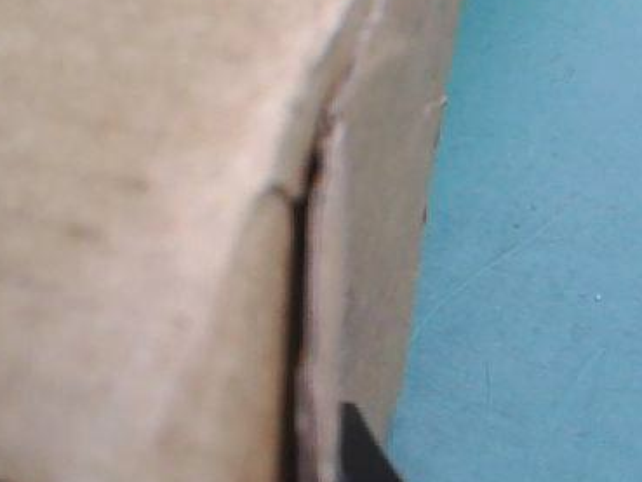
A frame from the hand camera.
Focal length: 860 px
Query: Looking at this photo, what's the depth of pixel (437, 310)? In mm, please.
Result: It's roughly 280mm from the lens.
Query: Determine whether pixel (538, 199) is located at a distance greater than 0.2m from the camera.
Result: Yes
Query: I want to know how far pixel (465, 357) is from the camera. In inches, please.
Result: 10.8in from the camera.
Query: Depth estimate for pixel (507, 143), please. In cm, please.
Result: Around 31.1cm.
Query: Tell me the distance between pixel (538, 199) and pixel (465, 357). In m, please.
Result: I get 0.065m.
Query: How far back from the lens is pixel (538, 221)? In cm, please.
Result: About 29.7cm from the camera.
